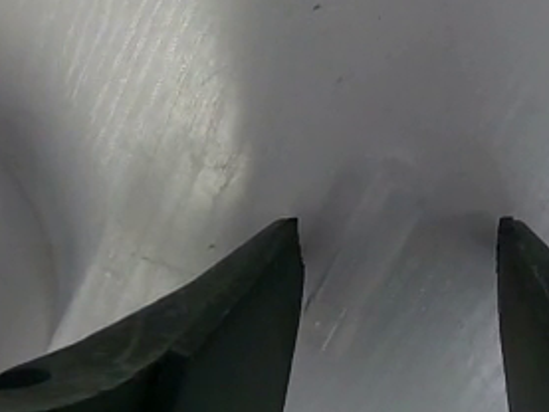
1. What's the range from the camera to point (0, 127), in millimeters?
~153 millimeters
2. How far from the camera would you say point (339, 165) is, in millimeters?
~146 millimeters
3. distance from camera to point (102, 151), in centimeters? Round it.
~15 centimeters
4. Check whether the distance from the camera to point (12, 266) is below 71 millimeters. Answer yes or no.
no
